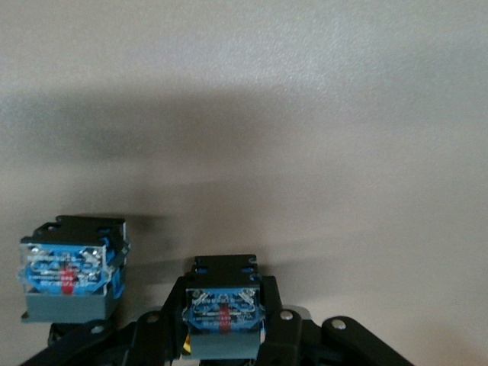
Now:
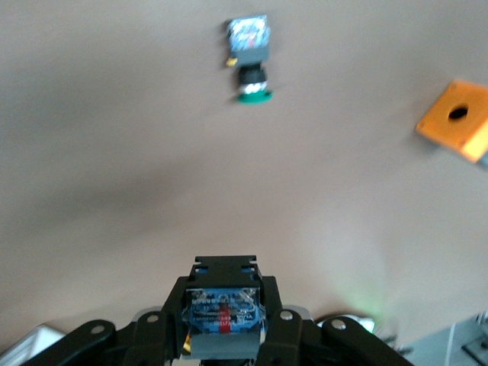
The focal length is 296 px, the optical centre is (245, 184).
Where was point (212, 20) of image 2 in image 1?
[22, 212]
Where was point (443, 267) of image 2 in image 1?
out of view
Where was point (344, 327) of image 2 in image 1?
on the gripper
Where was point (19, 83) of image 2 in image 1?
out of view
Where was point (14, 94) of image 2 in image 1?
out of view
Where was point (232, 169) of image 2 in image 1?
out of view
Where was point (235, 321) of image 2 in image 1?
moved
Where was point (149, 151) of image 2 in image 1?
out of view
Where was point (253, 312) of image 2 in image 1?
moved
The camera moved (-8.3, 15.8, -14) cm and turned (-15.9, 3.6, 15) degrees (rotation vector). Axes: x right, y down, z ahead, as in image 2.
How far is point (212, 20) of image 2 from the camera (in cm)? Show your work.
Match in image 1: (22, 212)
Lens distortion: small
Without the rotation = (22, 212) rotated by (15.9, -3.6, -15) degrees = (0, 191)
Disparity in x = 0 - 212 = -212 px
Pixels from centre = 0 - 245 = -245 px
Depth = (focal length * move right - pixels from centre * move ahead) / disparity = (296 * (-8.3) - (-245) * (-14)) / (-212) = (-2456.8 - 3430) / (-212) = -5886.8 / (-212) = 27.8 cm
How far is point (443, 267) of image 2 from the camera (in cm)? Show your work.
Match in image 1: out of view, so can't triangulate
Depth by eye: about 58.3 cm
